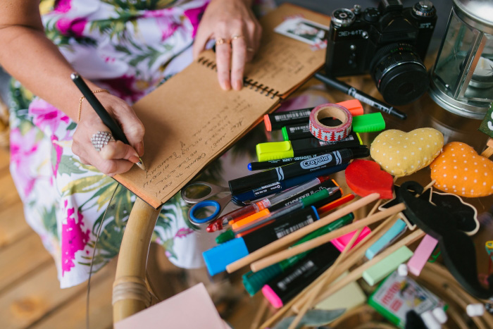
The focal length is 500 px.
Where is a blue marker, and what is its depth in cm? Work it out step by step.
Position in the image: (284, 184)
Opposite edges: (234, 201), (348, 164)
Apparent span = sqrt((348 - 234)**2 + (201 - 164)**2) = 120 px
Real span ~ 11.9 cm
Distance = focal length * real span / apparent span = 500 * 11.9 / 120 = 49.6 cm
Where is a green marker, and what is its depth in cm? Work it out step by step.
Position in the image: (303, 147)
Opposite edges: (257, 153), (359, 141)
Apparent span = sqrt((359 - 257)**2 + (153 - 141)**2) = 103 px
Real span ~ 10.7 cm
Distance = focal length * real span / apparent span = 500 * 10.7 / 103 = 51.9 cm
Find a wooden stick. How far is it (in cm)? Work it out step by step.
Position in the image: (301, 232)
Opposite edges: (226, 269), (378, 194)
Apparent span = sqrt((378 - 226)**2 + (269 - 194)**2) = 169 px
Real span ~ 15.0 cm
Distance = focal length * real span / apparent span = 500 * 15.0 / 169 = 44.4 cm
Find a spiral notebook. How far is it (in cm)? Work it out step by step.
Position in the image: (216, 111)
Opposite edges: (125, 185), (326, 16)
Apparent span = sqrt((326 - 125)**2 + (185 - 16)**2) = 263 px
Real span ~ 30.3 cm
Distance = focal length * real span / apparent span = 500 * 30.3 / 263 = 57.6 cm
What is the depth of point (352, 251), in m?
0.45
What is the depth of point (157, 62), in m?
0.69
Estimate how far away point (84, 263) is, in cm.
56.5
